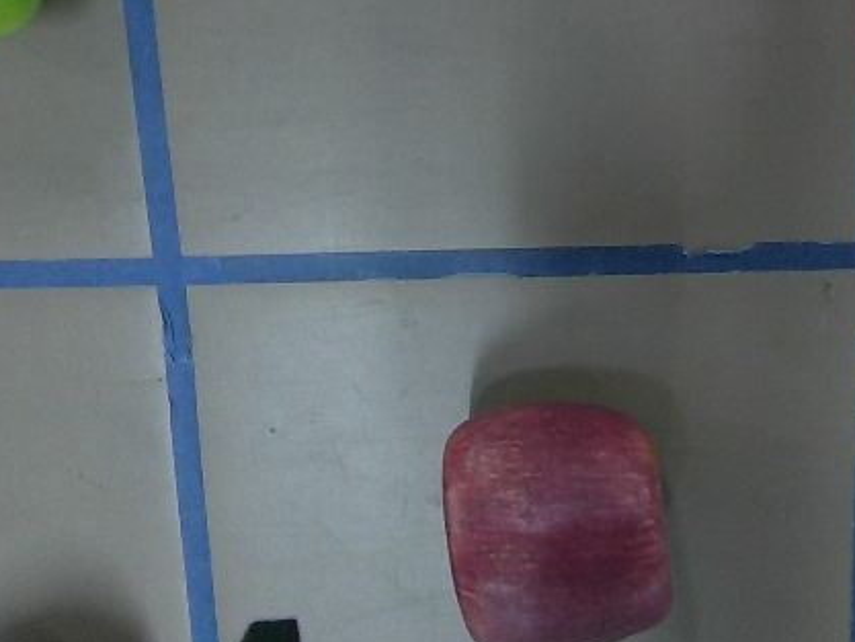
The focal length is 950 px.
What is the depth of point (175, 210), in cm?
32.6
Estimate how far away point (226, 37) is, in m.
0.314
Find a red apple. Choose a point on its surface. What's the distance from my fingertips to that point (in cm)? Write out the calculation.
Where the fingertips would meet: at (585, 636), depth: about 16.0 cm
Red apple: at (554, 515), depth: about 27.0 cm
Forward = object depth - fingertip depth = 27.0 - 16.0 = 11.0 cm
Right of the fingertips: about 0.0 cm
Down from the fingertips: about 0.5 cm
Straight-line distance = sqrt(forward^2 + right^2 + down^2) = sqrt(11.0^2 + 0.0^2 + 0.5^2) = 11.0 cm
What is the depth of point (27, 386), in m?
0.340
